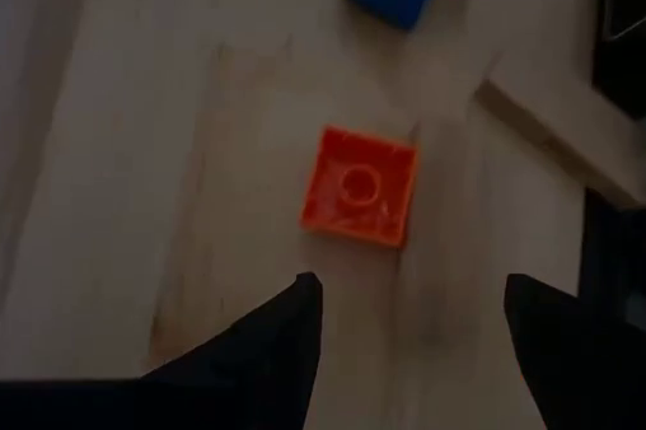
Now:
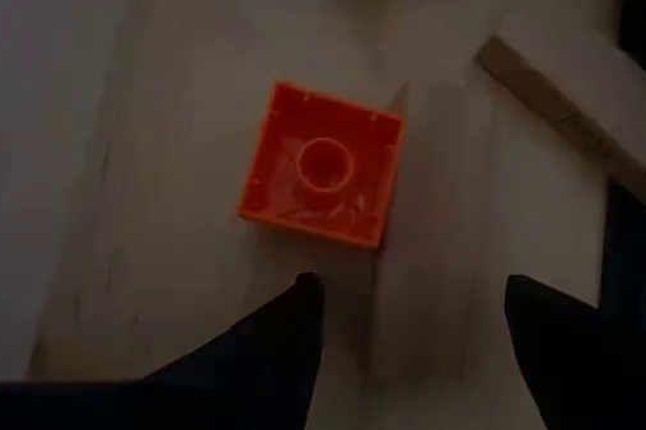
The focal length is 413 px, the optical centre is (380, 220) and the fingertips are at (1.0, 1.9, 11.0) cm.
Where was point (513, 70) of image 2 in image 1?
[503, 105]
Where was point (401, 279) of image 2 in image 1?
[417, 270]
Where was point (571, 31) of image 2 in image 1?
[549, 72]
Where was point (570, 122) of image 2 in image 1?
[550, 145]
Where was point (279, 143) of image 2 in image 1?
[329, 166]
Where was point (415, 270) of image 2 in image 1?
[428, 263]
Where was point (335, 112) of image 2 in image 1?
[368, 144]
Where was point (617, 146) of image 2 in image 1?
[588, 163]
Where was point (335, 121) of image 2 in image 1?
[368, 150]
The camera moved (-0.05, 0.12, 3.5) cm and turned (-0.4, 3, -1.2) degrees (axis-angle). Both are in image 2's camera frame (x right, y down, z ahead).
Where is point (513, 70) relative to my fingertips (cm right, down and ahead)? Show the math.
Same point in image 1: (503, 105)
Lens distortion: small
Corrected for the turn = (503, 105) rotated by (0.4, -3, 1.2) degrees = (482, 106)
Shift in y = 106 − 70 = 36 px
Pixels from centre = 106 − 220 = -114 px
Depth = (focal length × move down − pixels from centre × move ahead) / shift = (413 × 0.12 − (-114) × 3.5) / 36 = (49.56 − (-399)) / 36 = 448.56 / 36 = 12.5 cm
Right of the camera = (x − centre x) × depth / focal length = (513 − 380) × 12.5 / 413 = 4.0 cm
Down from the camera = (y − centre y) × depth / focal length = (70 − 220) × 12.5 / 413 = -4.5 cm
Offset = (right, down, depth) − fingertips = (4.0, -4.5, 12.5) − (1.0, 1.9, 11.0) = (3.0, -6.4, 1.5) cm
Would the fingertips close on that exact spot? no
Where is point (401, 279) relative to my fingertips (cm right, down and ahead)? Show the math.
Same point in image 1: (417, 270)
Lens distortion: small, but the shift is too small to rely on once the turn is undone
Estimated depth ≈ 11.1 cm
Right of the camera = (x − centre x) × depth / focal length = (401 − 380) × 11.1 / 413 = 0.6 cm
Down from the camera = (y − centre y) × depth / focal length = (279 − 220) × 11.1 / 413 = 1.6 cm
Offset = (right, down, depth) − fingertips = (0.6, 1.6, 11.1) − (1.0, 1.9, 11.0) = (-0.4, -0.3, 0.1) cm
Would the fingertips close on that exact spot? yes
